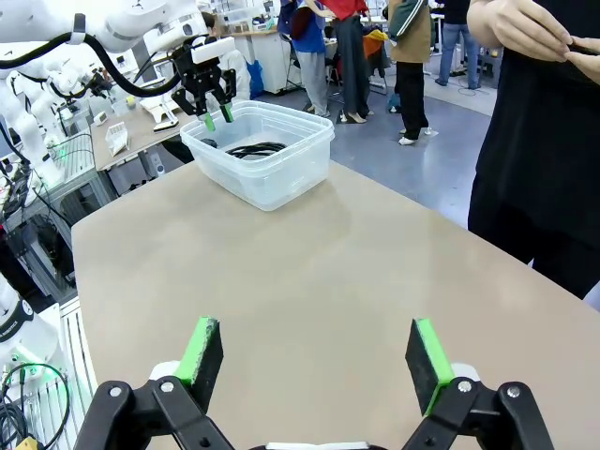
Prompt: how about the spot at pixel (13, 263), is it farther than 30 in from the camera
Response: Yep

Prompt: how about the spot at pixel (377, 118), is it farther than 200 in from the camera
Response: Nope

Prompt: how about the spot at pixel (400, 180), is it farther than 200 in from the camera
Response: Nope

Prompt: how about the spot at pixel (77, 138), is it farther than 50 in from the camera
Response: Yep

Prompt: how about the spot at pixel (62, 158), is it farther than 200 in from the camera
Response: Nope

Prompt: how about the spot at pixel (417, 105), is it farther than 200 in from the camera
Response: Nope

